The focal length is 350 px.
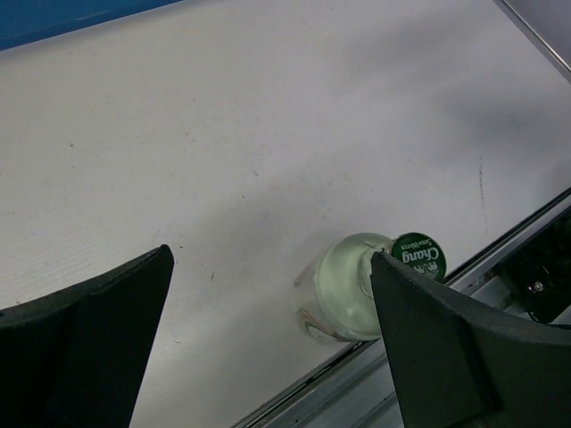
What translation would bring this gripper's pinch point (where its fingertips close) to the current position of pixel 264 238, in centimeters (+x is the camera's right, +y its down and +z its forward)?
(-1.2, 0.3, 17.3)

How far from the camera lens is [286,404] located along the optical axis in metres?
0.276

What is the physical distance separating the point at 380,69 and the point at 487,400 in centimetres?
42.4

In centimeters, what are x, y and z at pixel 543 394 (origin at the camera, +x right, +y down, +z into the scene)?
(4.1, 2.8, 5.5)

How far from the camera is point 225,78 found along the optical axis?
0.377m

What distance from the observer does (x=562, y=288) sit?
1.135 feet

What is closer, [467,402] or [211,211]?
[467,402]

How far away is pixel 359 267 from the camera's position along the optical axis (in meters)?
0.197

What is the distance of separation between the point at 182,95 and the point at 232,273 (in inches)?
7.56

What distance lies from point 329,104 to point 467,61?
0.218m

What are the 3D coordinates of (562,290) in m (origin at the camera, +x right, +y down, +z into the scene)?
(0.278, 0.074, 0.345)

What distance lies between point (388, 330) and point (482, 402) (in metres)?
0.057

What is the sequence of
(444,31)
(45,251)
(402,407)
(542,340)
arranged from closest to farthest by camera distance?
(542,340)
(402,407)
(45,251)
(444,31)

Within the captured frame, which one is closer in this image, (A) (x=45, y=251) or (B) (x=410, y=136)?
(A) (x=45, y=251)

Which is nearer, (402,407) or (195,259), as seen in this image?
(402,407)

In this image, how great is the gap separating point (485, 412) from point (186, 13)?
455 mm

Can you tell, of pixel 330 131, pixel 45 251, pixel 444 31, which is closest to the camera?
pixel 45 251

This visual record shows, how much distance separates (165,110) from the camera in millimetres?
350

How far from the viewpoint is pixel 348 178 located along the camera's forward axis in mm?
361

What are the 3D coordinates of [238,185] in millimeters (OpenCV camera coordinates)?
(-44, -29, 336)

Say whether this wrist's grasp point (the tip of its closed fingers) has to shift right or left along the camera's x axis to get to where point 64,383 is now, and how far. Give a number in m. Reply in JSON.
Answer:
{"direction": "left", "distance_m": 0.044}

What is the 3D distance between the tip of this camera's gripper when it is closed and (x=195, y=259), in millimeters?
171

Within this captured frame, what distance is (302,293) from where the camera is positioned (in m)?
0.309

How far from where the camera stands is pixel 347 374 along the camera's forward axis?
29.2 centimetres

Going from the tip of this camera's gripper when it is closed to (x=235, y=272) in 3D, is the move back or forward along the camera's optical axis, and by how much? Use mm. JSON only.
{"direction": "forward", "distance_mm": 157}

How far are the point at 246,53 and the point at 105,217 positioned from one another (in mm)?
236

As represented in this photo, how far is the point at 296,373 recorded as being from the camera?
0.940 ft
